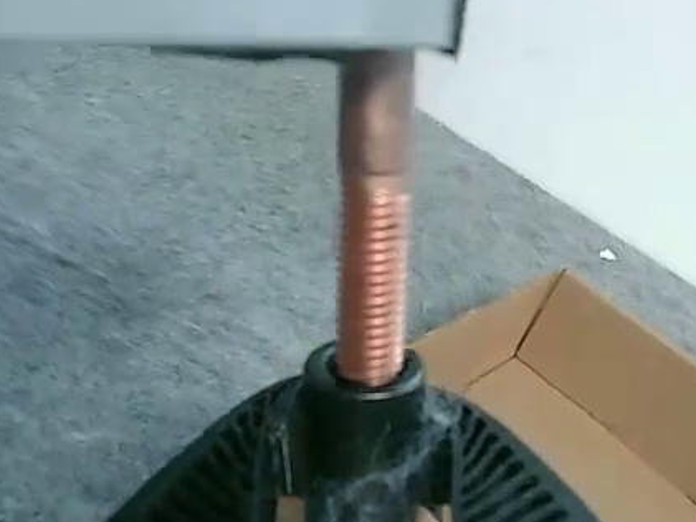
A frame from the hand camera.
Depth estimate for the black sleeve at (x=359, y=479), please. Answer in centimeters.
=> 10.5 cm
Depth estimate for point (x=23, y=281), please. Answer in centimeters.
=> 29.3 cm
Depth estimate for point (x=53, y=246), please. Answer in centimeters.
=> 31.3 cm
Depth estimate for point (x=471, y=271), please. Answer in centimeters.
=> 38.5 cm
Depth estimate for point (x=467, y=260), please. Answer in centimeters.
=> 39.3 cm
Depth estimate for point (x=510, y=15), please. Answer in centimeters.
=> 47.4 cm
